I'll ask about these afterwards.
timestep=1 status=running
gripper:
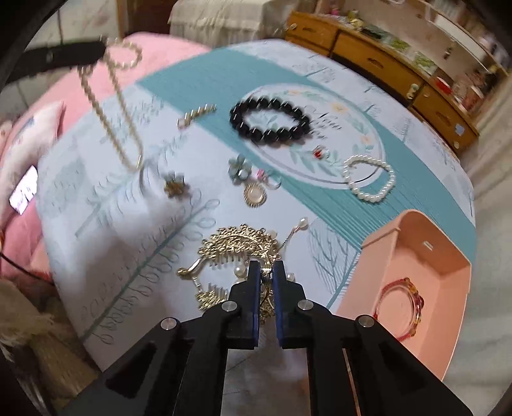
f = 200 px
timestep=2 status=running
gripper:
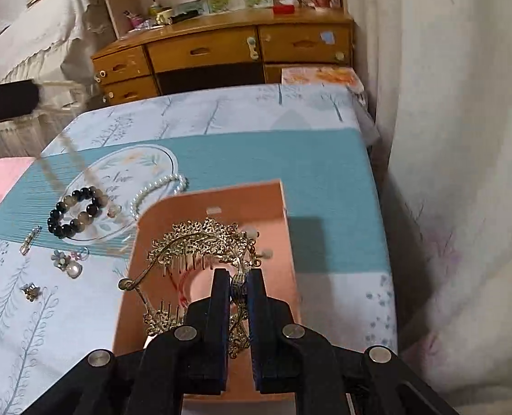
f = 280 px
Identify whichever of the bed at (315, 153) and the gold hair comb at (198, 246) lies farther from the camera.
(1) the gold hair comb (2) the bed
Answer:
(2)
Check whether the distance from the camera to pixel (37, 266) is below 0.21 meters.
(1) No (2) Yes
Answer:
(1)
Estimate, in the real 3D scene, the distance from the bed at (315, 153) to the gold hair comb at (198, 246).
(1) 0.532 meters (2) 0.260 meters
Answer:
(2)
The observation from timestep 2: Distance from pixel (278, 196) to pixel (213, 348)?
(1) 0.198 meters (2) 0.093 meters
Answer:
(1)
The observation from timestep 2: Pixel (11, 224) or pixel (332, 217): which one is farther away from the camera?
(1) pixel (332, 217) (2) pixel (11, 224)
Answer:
(2)
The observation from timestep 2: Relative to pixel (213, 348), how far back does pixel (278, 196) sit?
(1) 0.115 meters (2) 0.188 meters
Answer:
(2)
